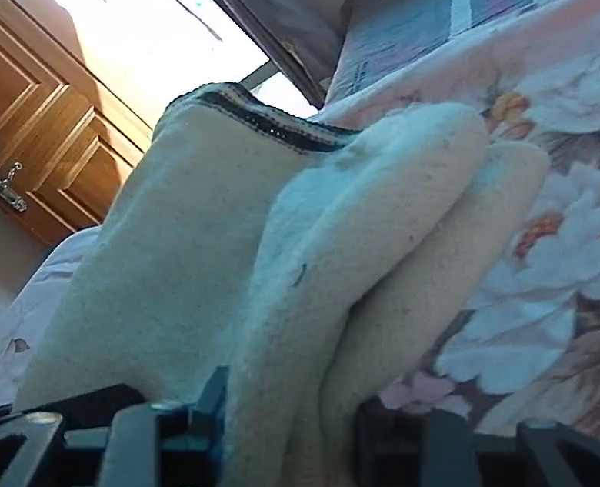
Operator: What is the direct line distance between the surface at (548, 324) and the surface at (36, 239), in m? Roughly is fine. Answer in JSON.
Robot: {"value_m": 2.2}
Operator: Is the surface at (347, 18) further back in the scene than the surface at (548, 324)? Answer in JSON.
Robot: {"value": true}
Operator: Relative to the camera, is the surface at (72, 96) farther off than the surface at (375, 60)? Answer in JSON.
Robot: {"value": true}
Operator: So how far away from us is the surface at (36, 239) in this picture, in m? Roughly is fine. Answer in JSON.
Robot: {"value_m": 2.1}
